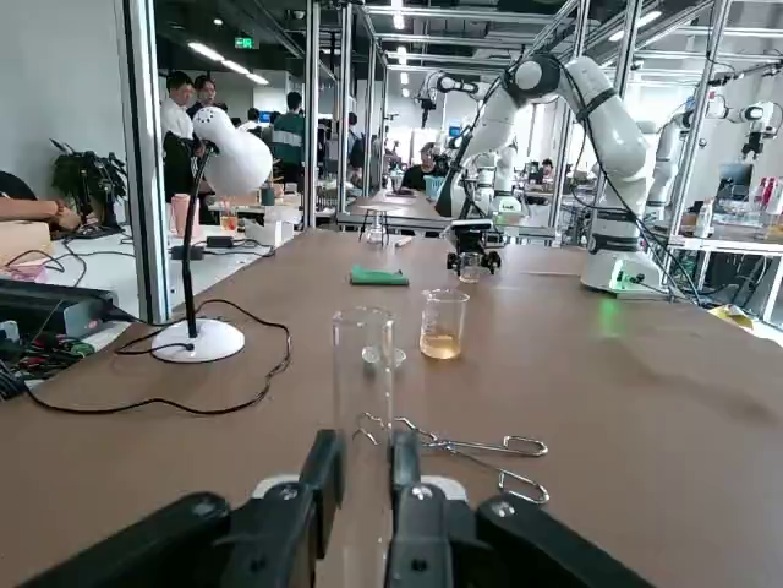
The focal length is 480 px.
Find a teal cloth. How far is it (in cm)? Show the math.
Pixel: (362, 276)
Edge pixels: (351, 275), (403, 275)
Apparent span = 403 - 351 = 52 px
True span ≈ 13.7 cm
Distance from the camera = focal length × true span / apparent span = 480 × 13.7 / 52 = 126.5 cm
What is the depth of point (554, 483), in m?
0.478
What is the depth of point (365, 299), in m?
1.058
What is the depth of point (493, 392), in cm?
66.4
